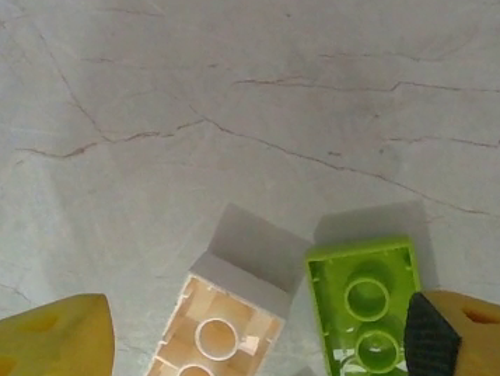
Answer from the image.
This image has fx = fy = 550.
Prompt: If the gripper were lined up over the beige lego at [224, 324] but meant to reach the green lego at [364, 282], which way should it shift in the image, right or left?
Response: right

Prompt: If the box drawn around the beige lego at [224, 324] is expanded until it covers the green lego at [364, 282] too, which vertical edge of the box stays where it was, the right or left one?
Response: left

